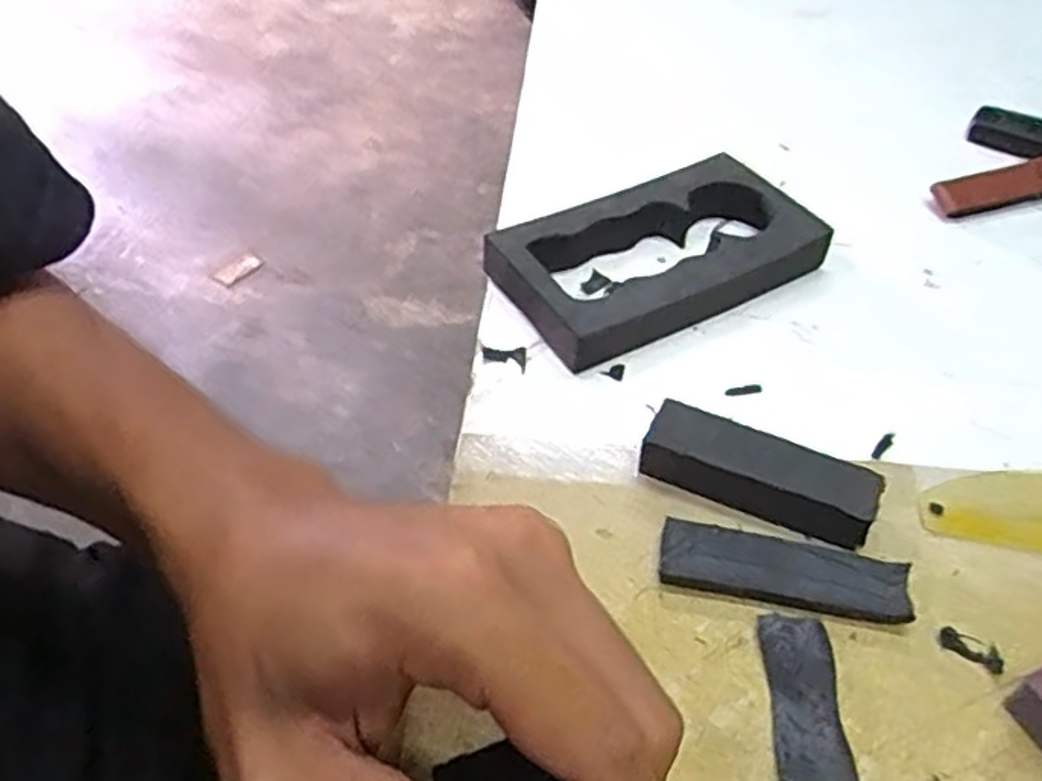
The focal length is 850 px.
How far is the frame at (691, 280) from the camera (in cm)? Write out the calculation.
Edges: (519, 310), (795, 201)
Actual size ~ 13.9 cm
Size in pixels = sqrt((795 - 519)**2 + (310 - 201)**2) = 297 px
Depth = focal length * actual size / size in pixels = 850 * 13.9 / 297 = 39.8 cm
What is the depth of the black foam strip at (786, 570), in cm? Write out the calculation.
Edges: (658, 554), (911, 601)
Actual size ~ 8.7 cm
Size in pixels = sqrt((911 - 658)**2 + (601 - 554)**2) = 257 px
Depth = focal length * actual size / size in pixels = 850 * 8.7 / 257 = 28.8 cm
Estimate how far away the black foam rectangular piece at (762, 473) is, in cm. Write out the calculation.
Edges: (645, 435), (875, 515)
Actual size ~ 8.9 cm
Size in pixels = sqrt((875 - 645)**2 + (515 - 435)**2) = 244 px
Depth = focal length * actual size / size in pixels = 850 * 8.9 / 244 = 31.0 cm
